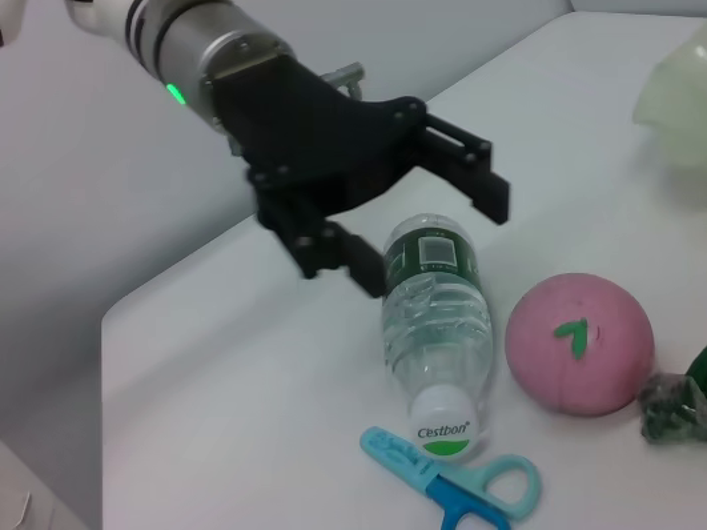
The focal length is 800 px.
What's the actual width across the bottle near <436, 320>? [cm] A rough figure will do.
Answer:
around 6 cm
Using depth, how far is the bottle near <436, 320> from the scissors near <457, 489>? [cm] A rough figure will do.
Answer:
around 8 cm
